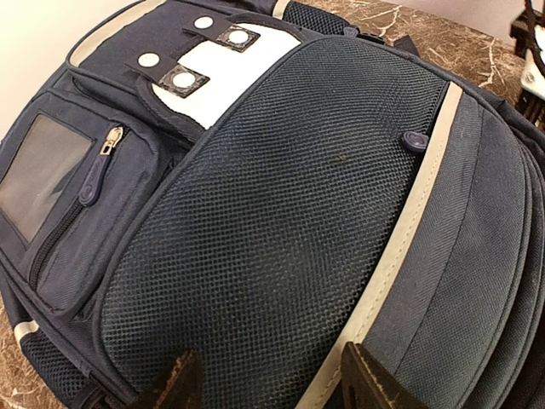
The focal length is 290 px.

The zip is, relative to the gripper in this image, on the left.
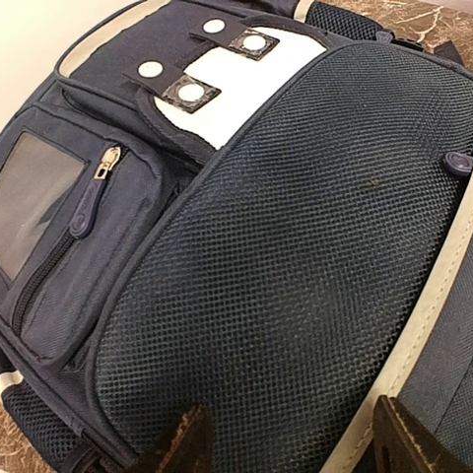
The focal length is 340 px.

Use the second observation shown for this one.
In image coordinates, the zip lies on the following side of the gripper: left.
